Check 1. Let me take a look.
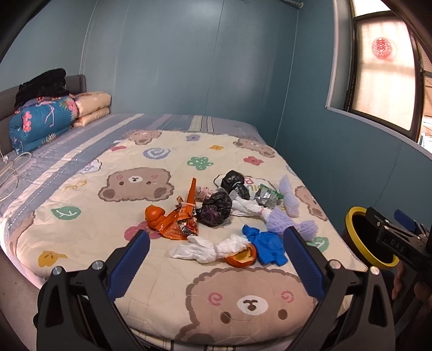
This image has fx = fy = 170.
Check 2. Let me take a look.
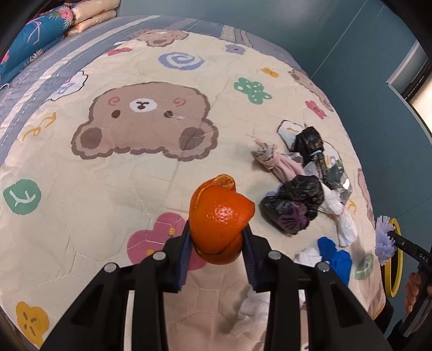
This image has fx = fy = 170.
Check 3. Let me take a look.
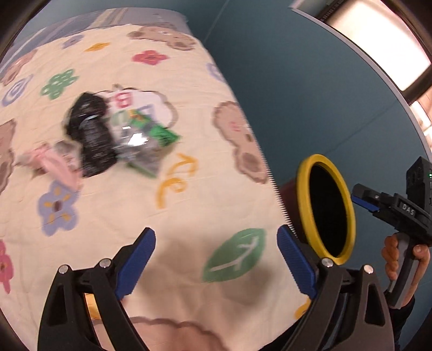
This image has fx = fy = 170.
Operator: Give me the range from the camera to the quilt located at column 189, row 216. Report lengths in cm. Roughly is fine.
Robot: 20 cm.
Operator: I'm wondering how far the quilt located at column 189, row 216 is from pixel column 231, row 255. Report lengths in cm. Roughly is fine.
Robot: I get 8 cm.
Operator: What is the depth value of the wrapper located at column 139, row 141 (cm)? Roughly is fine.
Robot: It's roughly 18 cm from the lens.
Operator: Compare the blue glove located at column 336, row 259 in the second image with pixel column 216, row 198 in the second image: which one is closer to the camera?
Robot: Looks like pixel column 216, row 198 in the second image.
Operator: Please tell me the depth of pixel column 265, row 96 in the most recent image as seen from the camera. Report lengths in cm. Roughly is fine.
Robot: It's 72 cm away.
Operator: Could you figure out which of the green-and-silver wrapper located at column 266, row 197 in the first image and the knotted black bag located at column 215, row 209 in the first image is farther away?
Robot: the green-and-silver wrapper
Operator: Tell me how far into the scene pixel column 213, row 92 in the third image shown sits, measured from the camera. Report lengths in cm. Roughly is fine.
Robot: 32 cm.
